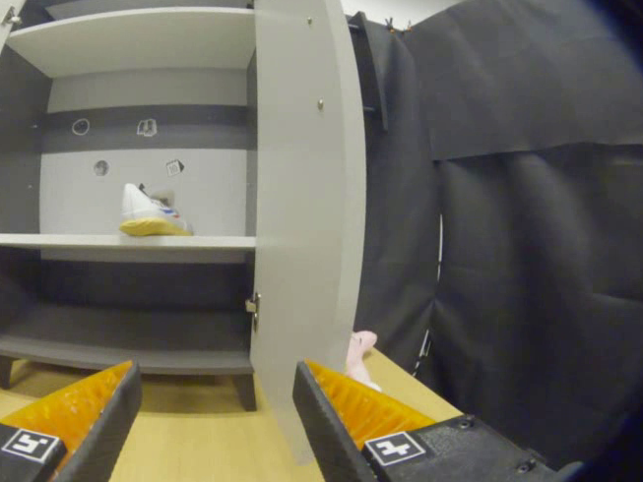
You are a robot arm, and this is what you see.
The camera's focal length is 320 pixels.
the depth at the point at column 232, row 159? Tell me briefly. The point at column 232, row 159 sits about 66.3 cm away.
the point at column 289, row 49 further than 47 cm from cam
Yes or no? No.
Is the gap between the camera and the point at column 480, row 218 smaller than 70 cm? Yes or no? No.
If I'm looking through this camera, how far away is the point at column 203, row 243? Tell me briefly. Approximately 38.7 cm.
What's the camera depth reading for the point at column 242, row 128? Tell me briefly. The depth is 66.3 cm.
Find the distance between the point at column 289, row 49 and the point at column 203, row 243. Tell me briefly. Straight line: 29.0 cm.
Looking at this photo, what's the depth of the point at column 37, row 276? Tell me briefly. Close to 46.8 cm.
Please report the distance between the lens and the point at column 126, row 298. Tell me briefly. Depth: 57.2 cm.
